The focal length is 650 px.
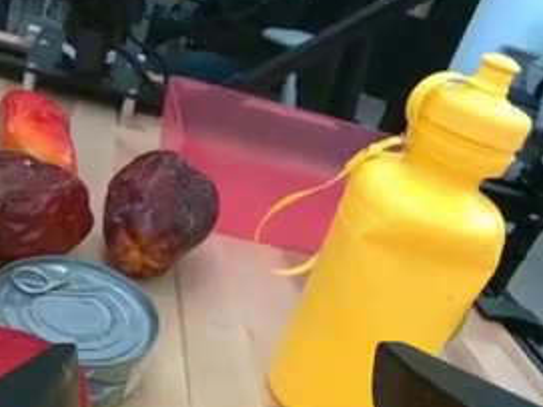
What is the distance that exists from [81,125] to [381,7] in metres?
0.33

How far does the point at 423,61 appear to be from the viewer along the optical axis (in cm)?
74.6

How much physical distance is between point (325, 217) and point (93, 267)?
22.5 cm

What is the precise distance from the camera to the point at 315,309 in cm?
32.4

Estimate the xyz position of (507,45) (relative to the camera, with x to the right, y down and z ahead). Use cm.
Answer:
(139.2, -93.9, 421.7)

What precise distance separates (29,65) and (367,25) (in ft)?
1.17

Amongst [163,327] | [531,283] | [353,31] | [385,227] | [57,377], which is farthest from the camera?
[531,283]

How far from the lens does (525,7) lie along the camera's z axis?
162.13 inches

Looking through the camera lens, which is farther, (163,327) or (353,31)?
(353,31)

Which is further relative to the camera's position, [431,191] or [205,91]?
[205,91]

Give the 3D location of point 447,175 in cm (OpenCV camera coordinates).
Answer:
(7.4, -1.1, 29.4)

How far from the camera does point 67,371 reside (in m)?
0.09

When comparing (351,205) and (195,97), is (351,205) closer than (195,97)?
Yes

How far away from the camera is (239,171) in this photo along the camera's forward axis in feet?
1.59

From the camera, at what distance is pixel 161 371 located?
13.14 inches

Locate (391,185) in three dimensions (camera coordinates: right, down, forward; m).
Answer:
(0.052, -0.007, 0.300)

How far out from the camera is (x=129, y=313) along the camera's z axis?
12.48 inches

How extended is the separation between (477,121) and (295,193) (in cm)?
23.0

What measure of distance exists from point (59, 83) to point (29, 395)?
0.65 meters

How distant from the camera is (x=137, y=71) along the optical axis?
72.1 cm

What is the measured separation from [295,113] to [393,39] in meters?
0.16

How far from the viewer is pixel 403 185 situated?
0.980ft

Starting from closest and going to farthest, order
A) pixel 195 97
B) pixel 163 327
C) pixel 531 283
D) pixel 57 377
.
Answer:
pixel 57 377, pixel 163 327, pixel 195 97, pixel 531 283
